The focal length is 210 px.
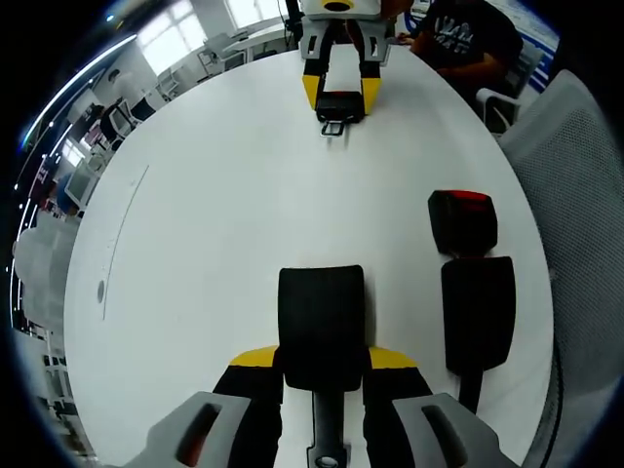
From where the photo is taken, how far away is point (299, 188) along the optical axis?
7.06 inches

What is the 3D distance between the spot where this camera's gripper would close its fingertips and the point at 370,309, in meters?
0.039

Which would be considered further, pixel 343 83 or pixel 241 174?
pixel 343 83

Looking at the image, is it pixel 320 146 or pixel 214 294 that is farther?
pixel 320 146

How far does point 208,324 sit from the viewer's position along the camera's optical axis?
148 mm

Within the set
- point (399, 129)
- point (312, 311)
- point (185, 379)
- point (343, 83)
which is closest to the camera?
point (312, 311)

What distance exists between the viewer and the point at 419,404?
49 millimetres

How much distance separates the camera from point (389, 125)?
0.195 metres

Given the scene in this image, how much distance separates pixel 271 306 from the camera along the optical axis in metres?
0.147

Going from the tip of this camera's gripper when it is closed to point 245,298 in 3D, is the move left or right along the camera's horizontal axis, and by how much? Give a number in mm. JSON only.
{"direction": "left", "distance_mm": 64}

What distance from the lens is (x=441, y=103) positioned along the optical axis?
0.672 ft

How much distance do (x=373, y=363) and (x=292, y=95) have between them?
333mm

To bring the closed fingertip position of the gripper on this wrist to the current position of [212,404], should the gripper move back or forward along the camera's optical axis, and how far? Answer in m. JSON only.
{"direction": "back", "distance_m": 0.068}

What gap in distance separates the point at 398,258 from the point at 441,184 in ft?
0.281

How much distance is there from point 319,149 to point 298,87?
0.563ft

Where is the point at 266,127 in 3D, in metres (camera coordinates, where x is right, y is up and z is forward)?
(-0.069, 0.151, 0.224)

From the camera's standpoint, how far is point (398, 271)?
0.142 m

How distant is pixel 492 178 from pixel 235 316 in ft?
0.920

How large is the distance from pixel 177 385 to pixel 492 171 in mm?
394

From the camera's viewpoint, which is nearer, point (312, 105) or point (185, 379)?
point (185, 379)

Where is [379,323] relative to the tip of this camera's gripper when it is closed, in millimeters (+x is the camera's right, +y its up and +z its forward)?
(36, 6, 16)

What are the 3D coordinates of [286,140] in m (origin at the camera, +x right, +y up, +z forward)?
(-0.039, 0.118, 0.207)

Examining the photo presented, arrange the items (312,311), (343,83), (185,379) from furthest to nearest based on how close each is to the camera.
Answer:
(343,83), (185,379), (312,311)

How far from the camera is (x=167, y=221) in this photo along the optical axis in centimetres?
19.8

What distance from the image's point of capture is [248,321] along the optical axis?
5.72 inches

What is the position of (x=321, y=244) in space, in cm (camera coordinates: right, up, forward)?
(0.0, 0.2, 15.8)

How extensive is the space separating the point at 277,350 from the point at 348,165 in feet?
0.532
